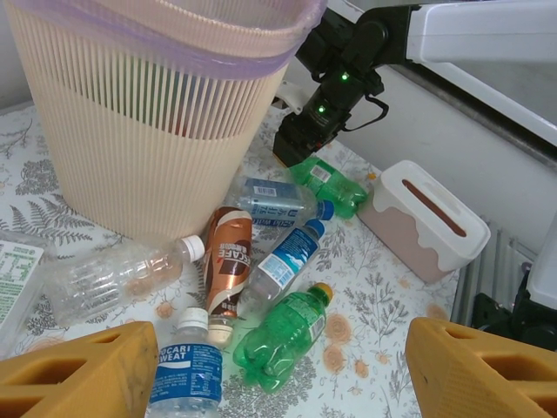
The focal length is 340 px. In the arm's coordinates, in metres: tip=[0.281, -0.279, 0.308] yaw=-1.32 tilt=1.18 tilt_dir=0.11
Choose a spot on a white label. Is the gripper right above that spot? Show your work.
White label: at (20, 259)
Where the gripper would land: below the picture
Offset right in the picture ≈ -0.181 m
Offset up in the picture ≈ 0.145 m
Picture right, in the arm's axes = (cos(yaw), sin(yaw)) = (cos(-1.32), sin(-1.32)) = (0.248, -0.969)
Picture up, in the arm's axes = (-sin(yaw), cos(yaw)) = (0.969, 0.248)
Move = offset right × picture right + offset up × picture up = -0.181 × (0.248, -0.969) + 0.145 × (0.969, 0.248) = (0.096, 0.211) m
Target = tip + move = (0.281, -0.279) + (0.096, 0.211) = (0.377, -0.068) m
Distance to move = √(0.096² + 0.211²) = 0.232 m
Lined up (within 0.02 m)? 0.232 ≥ 0.02, so no
